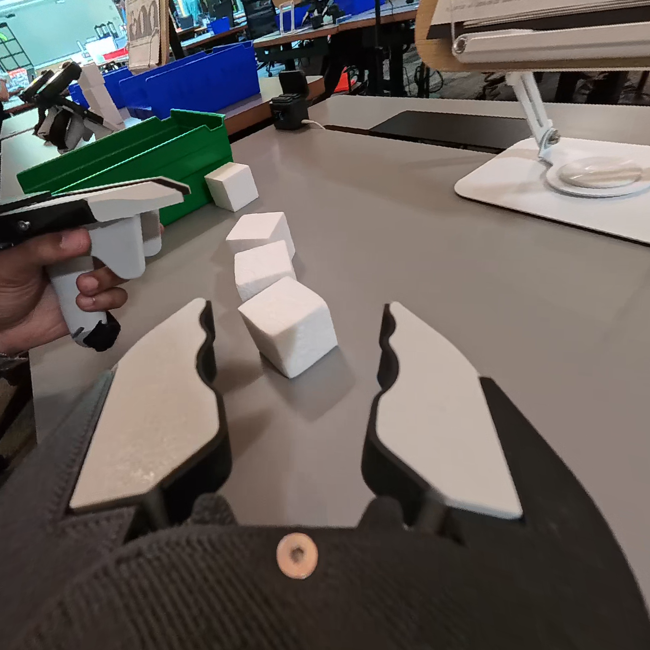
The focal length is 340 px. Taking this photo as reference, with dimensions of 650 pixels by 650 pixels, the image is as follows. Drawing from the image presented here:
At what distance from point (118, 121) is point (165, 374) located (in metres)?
1.23

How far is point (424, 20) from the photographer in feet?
1.08

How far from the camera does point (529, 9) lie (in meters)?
0.26

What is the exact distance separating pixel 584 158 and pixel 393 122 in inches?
13.07

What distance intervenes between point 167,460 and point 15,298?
0.25m

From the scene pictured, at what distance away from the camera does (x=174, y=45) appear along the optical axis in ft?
4.91

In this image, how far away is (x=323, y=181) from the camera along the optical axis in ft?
1.62

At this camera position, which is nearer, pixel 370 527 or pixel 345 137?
pixel 370 527

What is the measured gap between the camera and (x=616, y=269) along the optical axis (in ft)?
0.91

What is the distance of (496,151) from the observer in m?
0.46

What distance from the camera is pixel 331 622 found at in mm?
45

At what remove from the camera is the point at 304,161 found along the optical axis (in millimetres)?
564

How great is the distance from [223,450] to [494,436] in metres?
0.06

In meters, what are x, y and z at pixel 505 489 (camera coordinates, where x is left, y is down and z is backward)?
(-0.034, 0.031, -0.068)

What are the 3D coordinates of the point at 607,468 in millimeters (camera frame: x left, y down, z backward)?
(-142, 72, -186)

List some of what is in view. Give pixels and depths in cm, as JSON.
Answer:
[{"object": "grey table", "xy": [442, 310], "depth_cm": 28.0}, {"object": "green bin", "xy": [140, 162], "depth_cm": 41.9}]

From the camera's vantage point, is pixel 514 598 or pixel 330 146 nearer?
pixel 514 598
